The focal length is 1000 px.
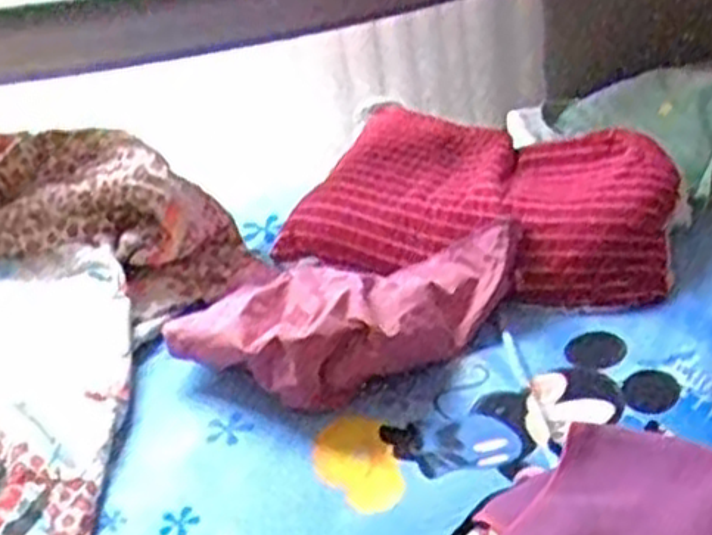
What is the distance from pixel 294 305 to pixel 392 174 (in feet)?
0.844

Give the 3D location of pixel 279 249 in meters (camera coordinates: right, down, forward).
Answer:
(-0.092, -0.021, 1.236)

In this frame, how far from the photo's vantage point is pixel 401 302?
40.40 inches

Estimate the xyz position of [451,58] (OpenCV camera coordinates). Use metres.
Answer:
(0.156, -0.338, 1.641)

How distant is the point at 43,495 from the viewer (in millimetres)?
910

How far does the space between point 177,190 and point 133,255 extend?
0.089m

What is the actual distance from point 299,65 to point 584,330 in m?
0.726

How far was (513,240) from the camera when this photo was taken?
3.652 feet

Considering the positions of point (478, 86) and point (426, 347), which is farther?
point (478, 86)

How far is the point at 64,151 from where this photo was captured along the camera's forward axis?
1249 millimetres

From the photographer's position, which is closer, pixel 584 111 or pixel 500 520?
pixel 500 520

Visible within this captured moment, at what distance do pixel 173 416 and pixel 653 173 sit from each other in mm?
611

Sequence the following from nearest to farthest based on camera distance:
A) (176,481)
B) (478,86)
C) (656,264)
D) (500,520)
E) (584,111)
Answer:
(500,520) < (176,481) < (656,264) < (584,111) < (478,86)

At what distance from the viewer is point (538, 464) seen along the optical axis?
3.036 feet

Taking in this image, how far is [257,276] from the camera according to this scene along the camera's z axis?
1.179 meters

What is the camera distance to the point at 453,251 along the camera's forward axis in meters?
1.131

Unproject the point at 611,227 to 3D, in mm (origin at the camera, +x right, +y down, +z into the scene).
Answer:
(287, -45, 1116)

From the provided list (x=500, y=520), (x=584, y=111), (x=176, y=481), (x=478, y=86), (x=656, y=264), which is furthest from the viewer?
(x=478, y=86)

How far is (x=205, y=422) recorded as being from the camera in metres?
1.024

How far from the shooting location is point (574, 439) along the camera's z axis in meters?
0.820

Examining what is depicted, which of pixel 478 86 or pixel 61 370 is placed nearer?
pixel 61 370

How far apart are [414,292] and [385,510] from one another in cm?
24.6

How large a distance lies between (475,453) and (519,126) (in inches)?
22.95
